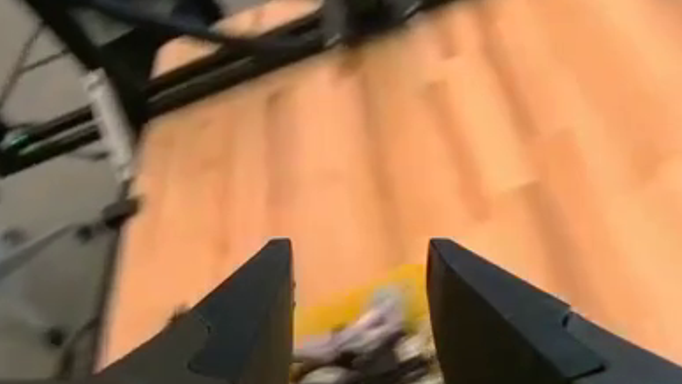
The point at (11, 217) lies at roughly 2210 millimeters from the camera.
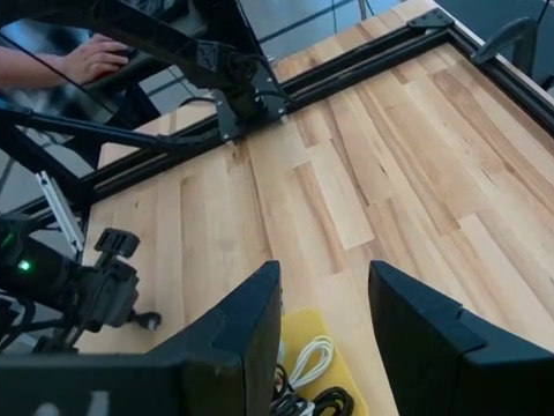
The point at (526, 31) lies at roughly 532 millimeters from the camera.
